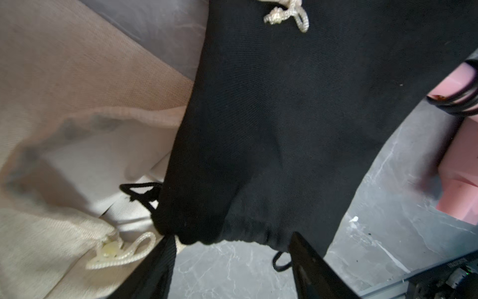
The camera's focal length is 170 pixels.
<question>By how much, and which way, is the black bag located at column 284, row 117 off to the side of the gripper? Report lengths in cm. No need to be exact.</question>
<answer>4 right</answer>
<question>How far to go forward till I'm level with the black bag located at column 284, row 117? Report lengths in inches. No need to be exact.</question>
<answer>3</answer>
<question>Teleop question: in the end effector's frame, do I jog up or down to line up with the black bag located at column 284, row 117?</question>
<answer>up</answer>
